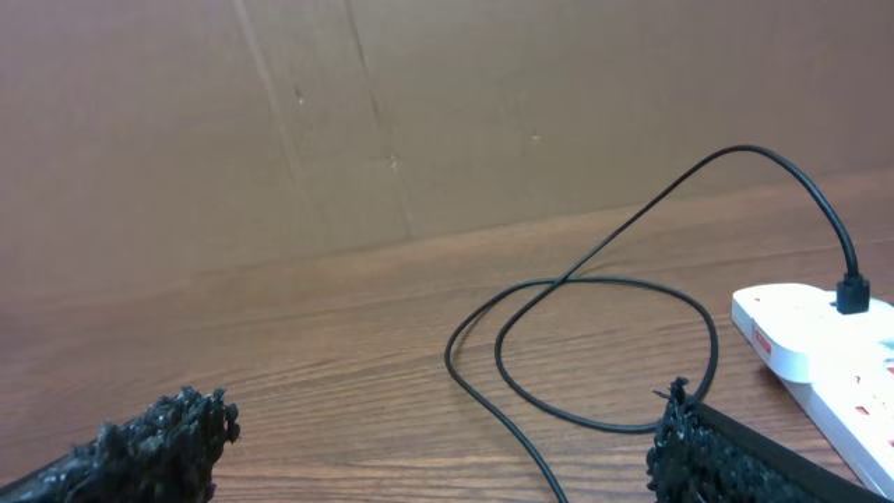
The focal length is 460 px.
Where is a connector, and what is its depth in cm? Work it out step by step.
Position in the image: (852, 299)
Edge pixels: (852, 275), (852, 313)
Size in pixels = 313 - 275 = 38 px
Physical size ~ 2.2 cm
Distance from the camera = focal length * physical size / size in pixels = 460 * 2.2 / 38 = 26.6 cm
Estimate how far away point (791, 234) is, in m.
0.450
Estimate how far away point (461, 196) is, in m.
0.628
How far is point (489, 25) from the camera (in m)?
0.535
